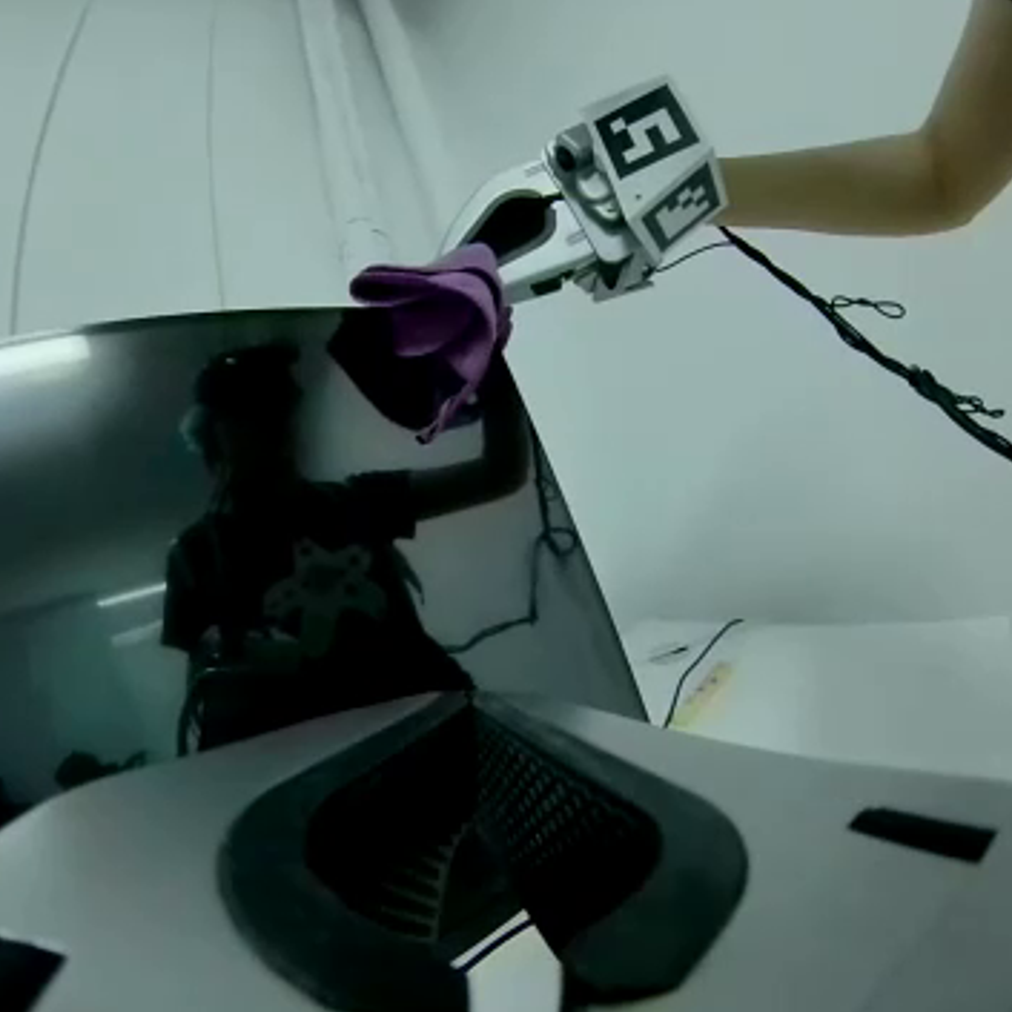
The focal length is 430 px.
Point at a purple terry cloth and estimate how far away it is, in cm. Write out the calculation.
Position in the image: (448, 313)
Endpoints: (396, 355), (505, 302)
Apparent size = sqrt((505 - 396)**2 + (355 - 302)**2) = 121 px
Actual size ~ 7.9 cm
Depth = focal length * actual size / apparent size = 430 * 7.9 / 121 = 28.1 cm
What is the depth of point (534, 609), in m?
0.259
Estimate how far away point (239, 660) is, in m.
0.171
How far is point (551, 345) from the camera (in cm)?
86.8
